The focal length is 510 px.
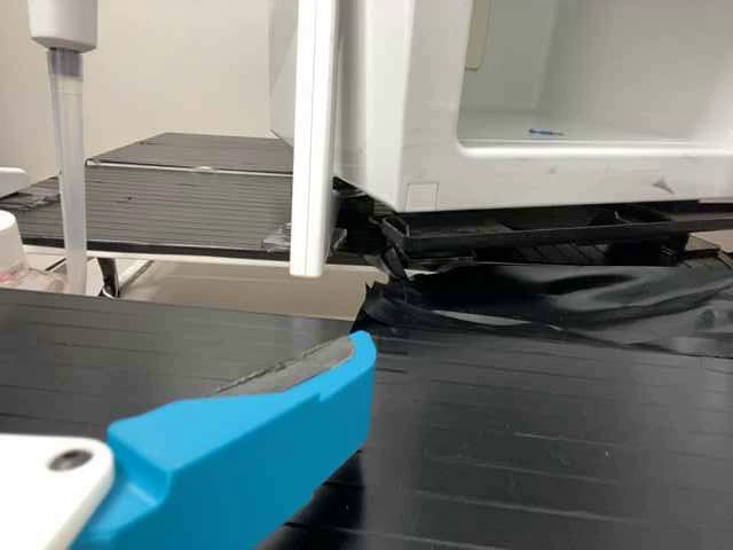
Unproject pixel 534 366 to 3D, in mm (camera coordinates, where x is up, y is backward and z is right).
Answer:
(-46, -257, 84)

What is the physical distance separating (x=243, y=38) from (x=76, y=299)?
0.890 m

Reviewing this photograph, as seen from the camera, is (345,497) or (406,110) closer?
(345,497)

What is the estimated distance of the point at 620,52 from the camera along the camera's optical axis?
1.604 feet

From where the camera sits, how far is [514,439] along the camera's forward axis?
0.207 metres

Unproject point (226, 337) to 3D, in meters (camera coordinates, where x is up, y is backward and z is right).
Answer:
(-0.032, -0.260, -0.070)

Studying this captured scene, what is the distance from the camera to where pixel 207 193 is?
1.632 ft

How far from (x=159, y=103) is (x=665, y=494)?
114.9 centimetres

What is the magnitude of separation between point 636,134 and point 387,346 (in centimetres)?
34.4

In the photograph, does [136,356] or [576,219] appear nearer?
[136,356]

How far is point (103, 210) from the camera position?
17.13 inches

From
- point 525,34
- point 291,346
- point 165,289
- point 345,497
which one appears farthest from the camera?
point 525,34

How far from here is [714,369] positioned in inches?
10.42

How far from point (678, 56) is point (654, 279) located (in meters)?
0.209

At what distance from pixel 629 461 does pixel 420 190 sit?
6.30 inches

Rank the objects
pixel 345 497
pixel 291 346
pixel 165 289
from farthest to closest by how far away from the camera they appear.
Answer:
1. pixel 165 289
2. pixel 291 346
3. pixel 345 497

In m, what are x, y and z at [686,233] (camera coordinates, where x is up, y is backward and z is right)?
(0.030, -0.376, 0.232)

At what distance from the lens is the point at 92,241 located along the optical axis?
1.214 feet

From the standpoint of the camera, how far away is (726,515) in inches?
7.01

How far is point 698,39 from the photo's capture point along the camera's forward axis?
1.370 ft

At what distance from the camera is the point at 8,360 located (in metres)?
0.233

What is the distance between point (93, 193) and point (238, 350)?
0.320m

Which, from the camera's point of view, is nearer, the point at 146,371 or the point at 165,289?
the point at 146,371
